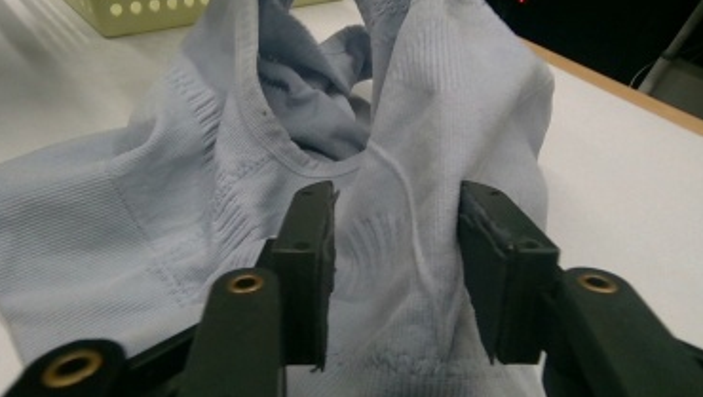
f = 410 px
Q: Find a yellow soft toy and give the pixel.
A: I'd need a view that shows the yellow soft toy, and this one doesn't.
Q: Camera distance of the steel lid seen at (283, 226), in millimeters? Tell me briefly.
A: I can't answer that: there isn't a steel lid in the photo.
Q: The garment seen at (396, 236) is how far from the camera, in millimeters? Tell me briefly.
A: In camera coordinates, the garment seen at (396, 236) has a depth of 117 millimeters.
